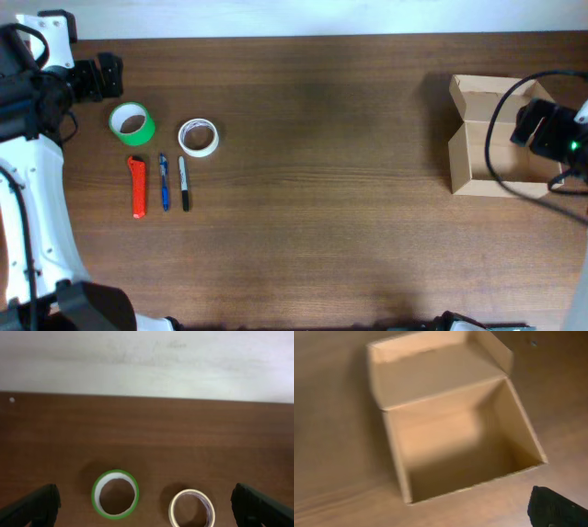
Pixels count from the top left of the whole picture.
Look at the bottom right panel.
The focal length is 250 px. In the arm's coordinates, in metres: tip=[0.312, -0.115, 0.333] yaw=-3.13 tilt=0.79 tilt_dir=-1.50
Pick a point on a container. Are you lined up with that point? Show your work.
Container: pixel (459, 434)
Where the gripper would land if lowered vertically: (424, 499)
Offset right in the image ≈ 0.064 m
Offset up in the image ≈ 0.108 m
Image right, in the arm's axes = (cos(yaw), sin(yaw)) = (cos(-3.13), sin(-3.13)) = (-1.000, -0.012)
Image up, in the arm's axes = (-sin(yaw), cos(yaw)) = (0.012, -1.000)
Move = offset right × image right + offset up × image up = 0.064 × (-1.000, -0.012) + 0.108 × (0.012, -1.000) = (-0.063, -0.109) m
Goal = tip + move = (0.312, -0.115) + (-0.063, -0.109) = (0.249, -0.224) m
Length of the move = √((-0.063)² + (-0.109)²) = 0.126 m
Lined up (within 0.02 m)? 0.126 ≥ 0.02, so no
